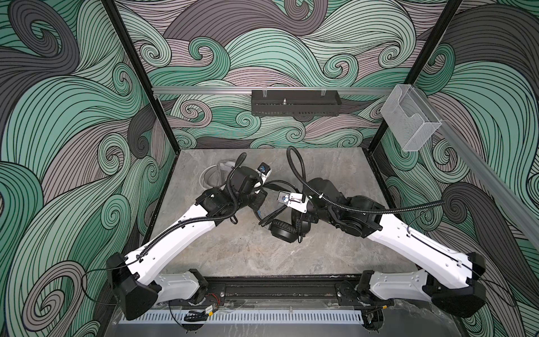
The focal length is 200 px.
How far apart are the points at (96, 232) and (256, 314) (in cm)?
61.4
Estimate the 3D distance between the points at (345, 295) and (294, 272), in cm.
19.6
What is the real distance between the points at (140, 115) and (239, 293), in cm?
86.3
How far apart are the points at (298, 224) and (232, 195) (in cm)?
25.8
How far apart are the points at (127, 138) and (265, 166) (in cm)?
61.2
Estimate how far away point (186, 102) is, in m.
1.048
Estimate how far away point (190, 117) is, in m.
1.122
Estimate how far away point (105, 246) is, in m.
0.719
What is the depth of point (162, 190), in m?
1.109
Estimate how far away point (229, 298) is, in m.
0.744
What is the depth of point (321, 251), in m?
0.859
